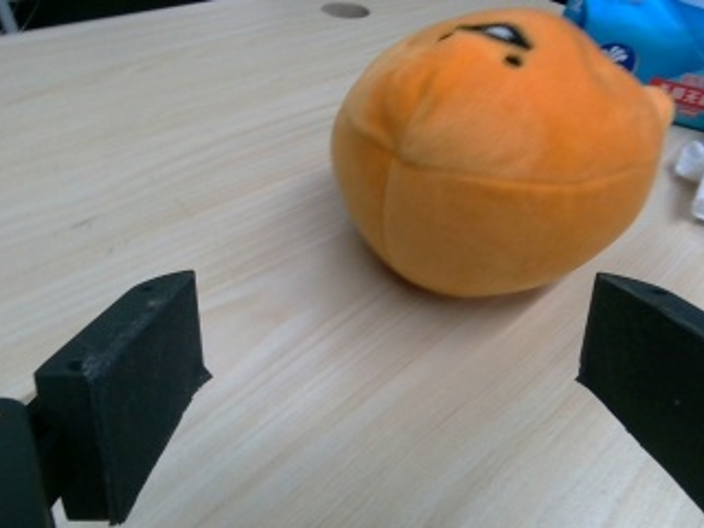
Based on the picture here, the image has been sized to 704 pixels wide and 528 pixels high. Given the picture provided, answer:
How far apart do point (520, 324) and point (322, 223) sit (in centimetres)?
10.8

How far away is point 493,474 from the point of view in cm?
16.4

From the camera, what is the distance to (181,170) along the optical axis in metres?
0.270

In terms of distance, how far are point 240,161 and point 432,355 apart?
16.2 cm

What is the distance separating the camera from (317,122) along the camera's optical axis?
320 millimetres

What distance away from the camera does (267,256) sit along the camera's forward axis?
22.7cm

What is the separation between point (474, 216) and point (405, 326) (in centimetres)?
6.7

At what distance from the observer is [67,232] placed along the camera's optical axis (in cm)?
22.8

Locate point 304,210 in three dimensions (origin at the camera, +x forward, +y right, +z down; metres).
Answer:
(0.254, -0.025, -0.029)

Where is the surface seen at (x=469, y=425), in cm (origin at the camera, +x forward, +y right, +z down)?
(17.5, 4.3, 5.9)

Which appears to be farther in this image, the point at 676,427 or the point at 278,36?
the point at 278,36

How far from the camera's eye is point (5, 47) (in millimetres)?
362

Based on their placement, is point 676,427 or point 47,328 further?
point 47,328

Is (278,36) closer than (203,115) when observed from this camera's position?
No

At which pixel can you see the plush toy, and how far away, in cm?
(500, 144), 14.5 cm

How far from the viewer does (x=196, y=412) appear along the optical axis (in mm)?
170

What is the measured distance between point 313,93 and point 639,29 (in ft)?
0.769

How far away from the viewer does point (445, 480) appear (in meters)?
0.161
